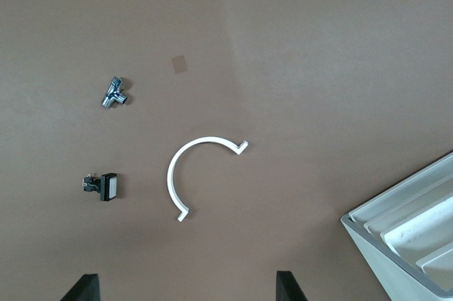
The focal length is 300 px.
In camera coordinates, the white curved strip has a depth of 56.3 centimetres.
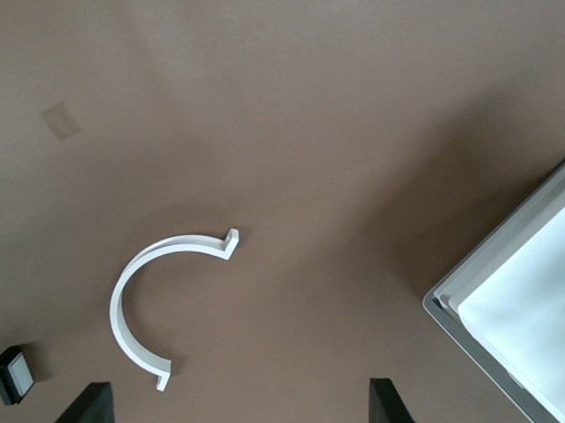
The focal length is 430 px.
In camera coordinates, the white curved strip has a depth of 43.3 centimetres.
